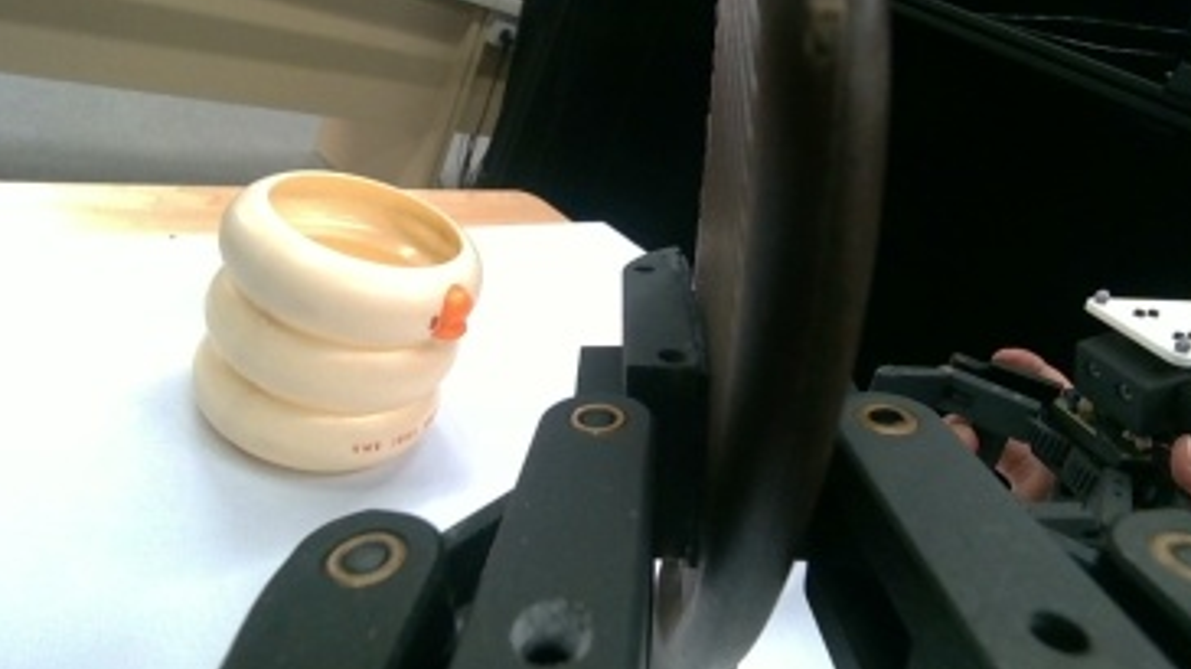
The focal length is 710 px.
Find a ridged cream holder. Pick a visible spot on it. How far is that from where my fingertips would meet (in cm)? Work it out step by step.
Where the fingertips would meet: pixel (686, 347), depth ≈ 11.4 cm
Ridged cream holder: pixel (340, 301), depth ≈ 25.3 cm
Forward = object depth - fingertip depth = 25.3 - 11.4 = 13.9 cm
Right of the fingertips ≈ -11.1 cm
Down from the fingertips ≈ -0.7 cm
Total distance = √(forward² + right² + down²) = √(13.9² + (-11.1)² + (-0.7)²) = 17.8 cm
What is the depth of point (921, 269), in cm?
121.0
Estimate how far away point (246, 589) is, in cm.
24.0
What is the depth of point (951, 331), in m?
1.196
